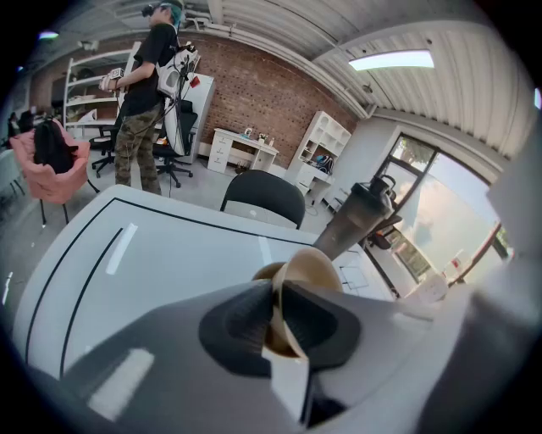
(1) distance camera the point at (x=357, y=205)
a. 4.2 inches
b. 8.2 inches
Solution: b
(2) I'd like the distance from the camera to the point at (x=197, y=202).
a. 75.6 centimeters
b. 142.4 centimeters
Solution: b
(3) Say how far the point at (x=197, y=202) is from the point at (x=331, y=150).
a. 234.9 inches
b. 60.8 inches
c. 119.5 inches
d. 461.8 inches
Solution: c
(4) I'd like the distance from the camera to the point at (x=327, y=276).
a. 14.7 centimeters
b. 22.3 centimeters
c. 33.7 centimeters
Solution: a
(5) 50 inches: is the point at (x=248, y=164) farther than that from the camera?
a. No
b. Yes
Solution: b
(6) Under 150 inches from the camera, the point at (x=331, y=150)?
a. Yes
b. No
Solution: a
